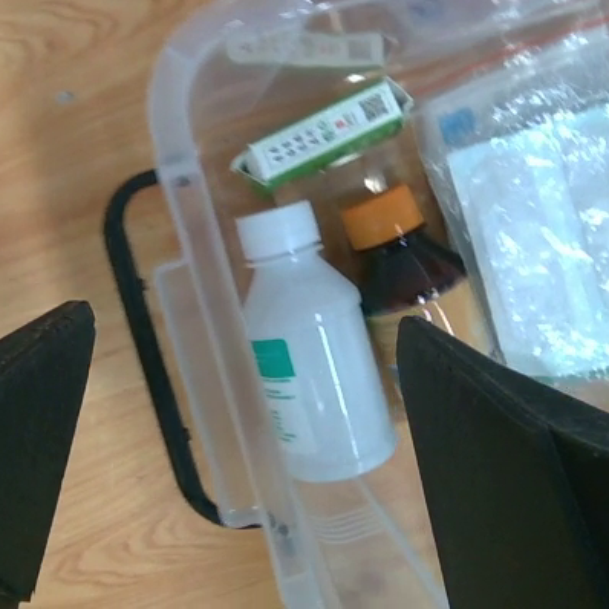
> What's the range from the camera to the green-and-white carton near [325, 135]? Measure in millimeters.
216 millimeters or so.
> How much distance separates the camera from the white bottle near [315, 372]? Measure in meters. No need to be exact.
0.21 meters, roughly.
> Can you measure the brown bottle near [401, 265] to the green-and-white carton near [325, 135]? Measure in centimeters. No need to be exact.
That's roughly 5 centimeters.
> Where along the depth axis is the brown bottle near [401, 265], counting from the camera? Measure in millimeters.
About 219 millimeters from the camera.
